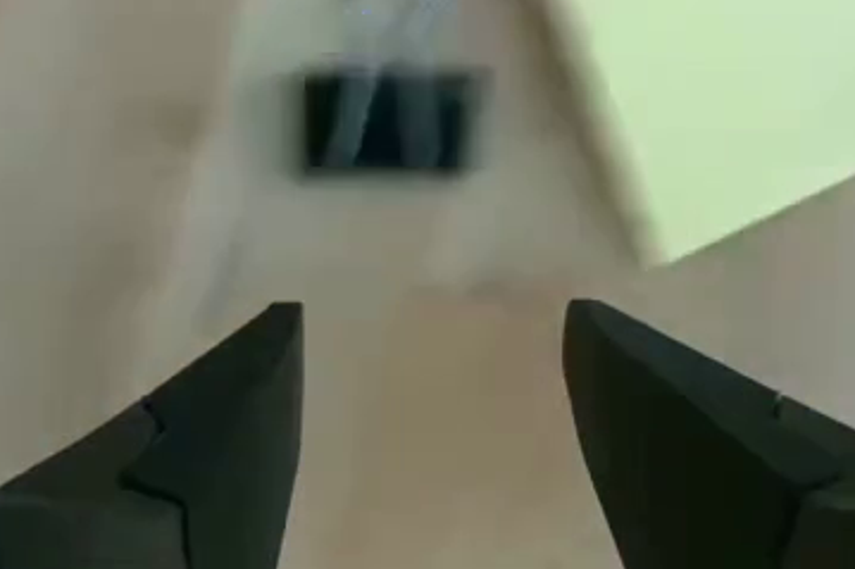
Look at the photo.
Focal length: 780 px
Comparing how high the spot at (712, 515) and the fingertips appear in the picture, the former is lower.
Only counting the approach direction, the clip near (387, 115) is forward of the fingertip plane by 4.8 cm.
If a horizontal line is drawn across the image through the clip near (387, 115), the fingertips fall below it.
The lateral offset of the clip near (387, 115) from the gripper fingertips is 0.9 cm left.
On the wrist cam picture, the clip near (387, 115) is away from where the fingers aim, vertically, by 2.2 cm up.
